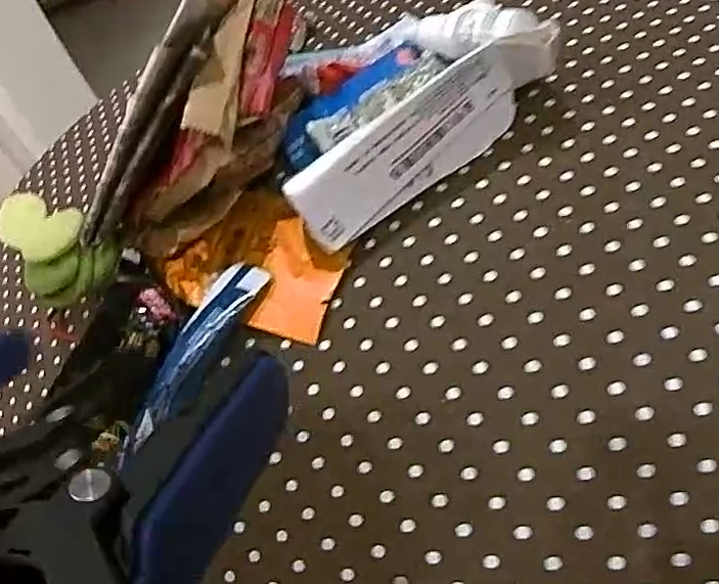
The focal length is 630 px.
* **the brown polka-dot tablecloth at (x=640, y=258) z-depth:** 18.4 cm.
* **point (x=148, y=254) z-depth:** 27.7 cm.
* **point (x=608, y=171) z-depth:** 21.0 cm.
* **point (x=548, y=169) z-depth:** 22.1 cm.
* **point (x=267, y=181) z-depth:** 27.8 cm.
